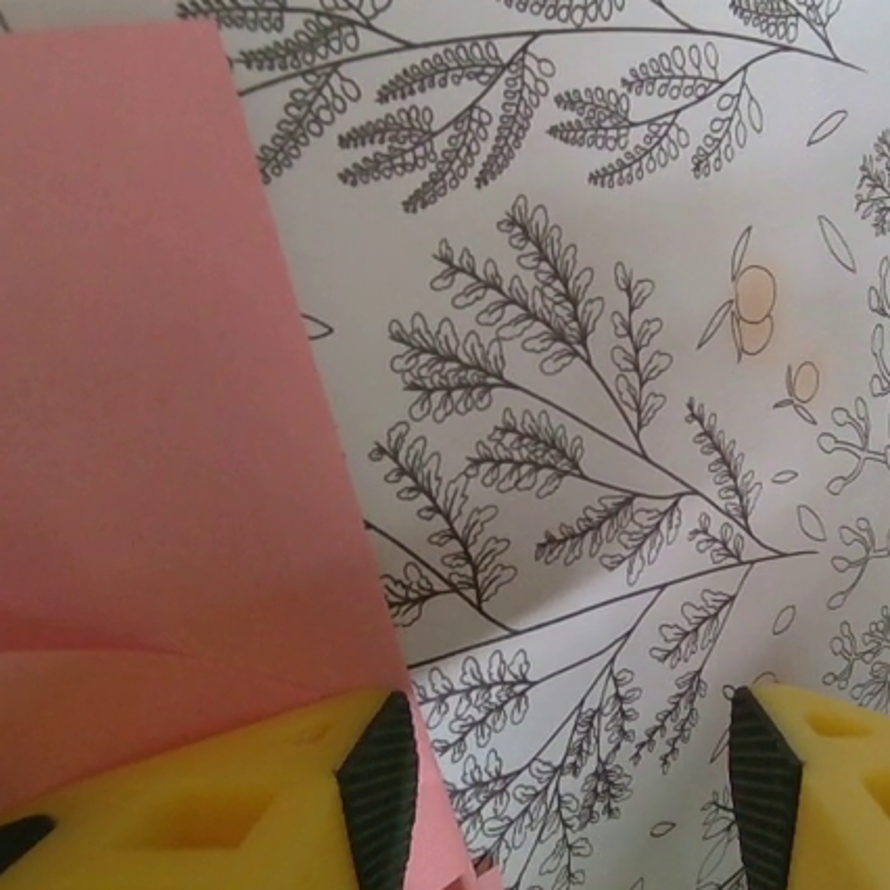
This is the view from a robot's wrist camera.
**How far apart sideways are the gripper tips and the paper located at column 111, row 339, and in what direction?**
4.0 cm to the left.

